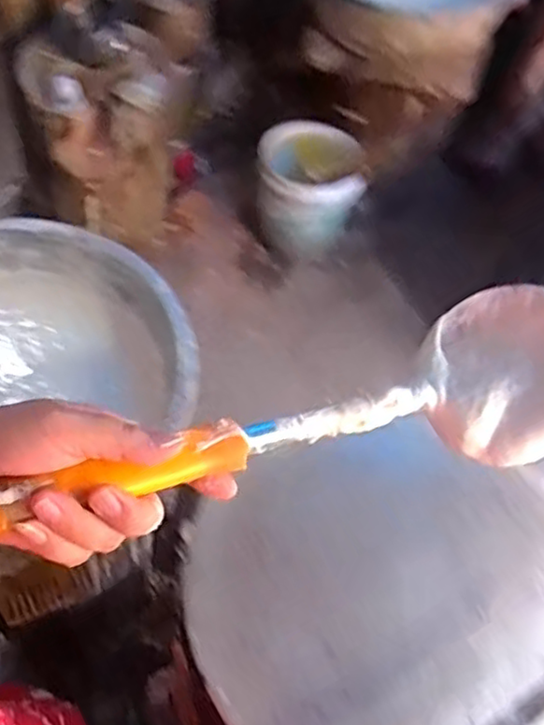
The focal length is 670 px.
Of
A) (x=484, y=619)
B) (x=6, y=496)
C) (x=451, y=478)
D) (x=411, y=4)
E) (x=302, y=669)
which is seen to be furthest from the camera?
(x=411, y=4)

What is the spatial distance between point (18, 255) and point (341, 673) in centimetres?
75.8

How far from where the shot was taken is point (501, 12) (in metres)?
1.704

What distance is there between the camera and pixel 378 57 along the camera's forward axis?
1.783m

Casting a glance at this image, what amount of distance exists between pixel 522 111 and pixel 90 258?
4.903 ft

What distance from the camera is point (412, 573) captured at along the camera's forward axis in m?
0.575

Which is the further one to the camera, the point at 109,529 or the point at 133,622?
the point at 133,622

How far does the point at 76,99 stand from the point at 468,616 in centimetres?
140.9

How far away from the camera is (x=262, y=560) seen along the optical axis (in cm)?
56.9

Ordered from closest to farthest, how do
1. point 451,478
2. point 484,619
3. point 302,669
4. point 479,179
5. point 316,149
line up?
point 302,669 < point 484,619 < point 451,478 < point 316,149 < point 479,179

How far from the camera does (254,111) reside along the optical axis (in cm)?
226.9

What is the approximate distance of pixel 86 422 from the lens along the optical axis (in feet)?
0.995

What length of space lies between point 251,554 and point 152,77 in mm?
1372

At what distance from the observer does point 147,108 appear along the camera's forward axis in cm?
158.6

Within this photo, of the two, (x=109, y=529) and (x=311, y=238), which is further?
(x=311, y=238)

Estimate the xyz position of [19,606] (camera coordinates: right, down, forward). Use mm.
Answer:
(-333, 323, 807)

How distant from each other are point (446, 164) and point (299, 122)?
1.851 feet

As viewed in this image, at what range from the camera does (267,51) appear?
7.363 ft

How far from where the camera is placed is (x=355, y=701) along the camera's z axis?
511 millimetres

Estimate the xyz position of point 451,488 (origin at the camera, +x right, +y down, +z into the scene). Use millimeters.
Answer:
(155, 117, 628)

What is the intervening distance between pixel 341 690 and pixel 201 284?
149.4cm

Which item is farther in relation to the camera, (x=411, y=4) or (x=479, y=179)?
(x=479, y=179)

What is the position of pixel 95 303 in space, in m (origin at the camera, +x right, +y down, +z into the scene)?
(-0.273, -0.086, 1.009)
